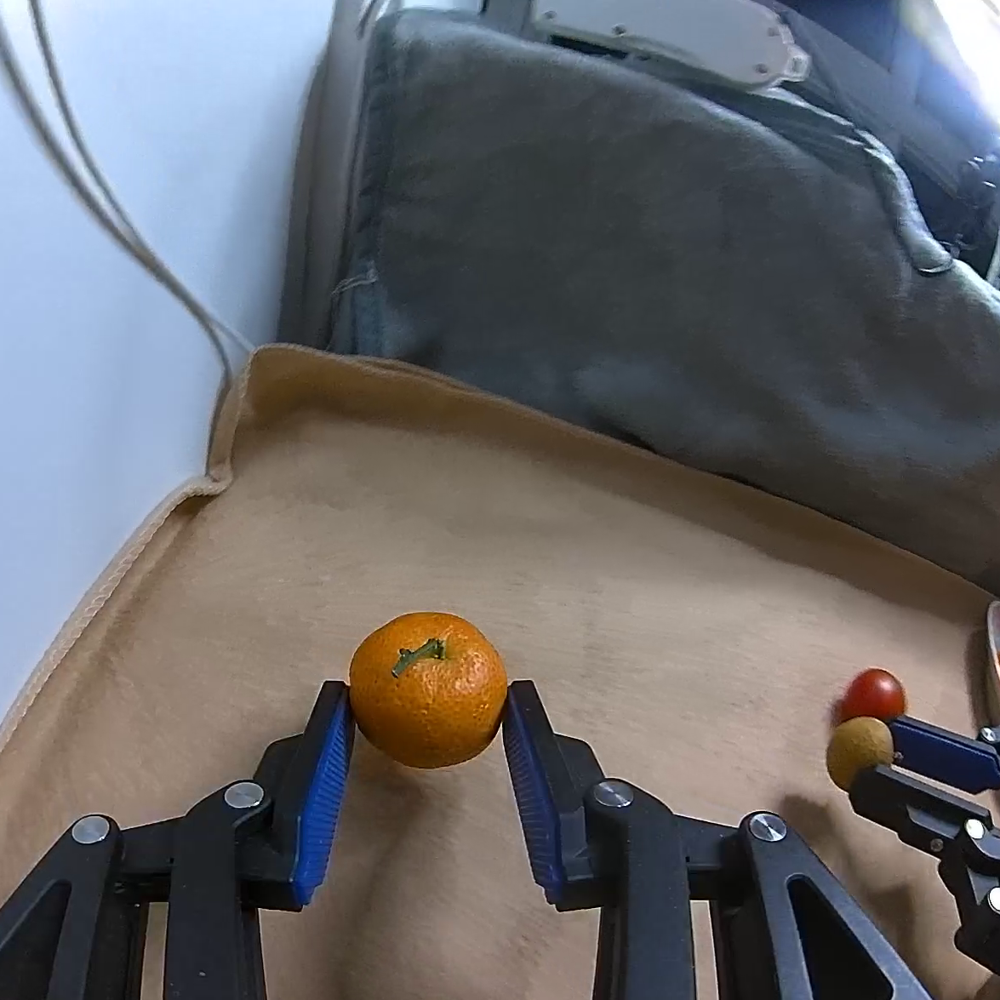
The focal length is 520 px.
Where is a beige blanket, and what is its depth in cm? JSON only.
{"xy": [687, 620], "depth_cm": 18.8}
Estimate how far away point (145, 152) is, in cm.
9.2
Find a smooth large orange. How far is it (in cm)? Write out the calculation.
Pixel: (427, 681)
Edges: (350, 690), (505, 690)
Span in the image = 505 - 350 = 155 px
Physical span ≈ 3.4 cm
Distance = focal length * physical span / span in the image = 520 * 3.4 / 155 = 11.4 cm
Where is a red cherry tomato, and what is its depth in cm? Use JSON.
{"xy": [862, 696], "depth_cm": 15.4}
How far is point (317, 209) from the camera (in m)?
0.189
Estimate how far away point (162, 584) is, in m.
0.160
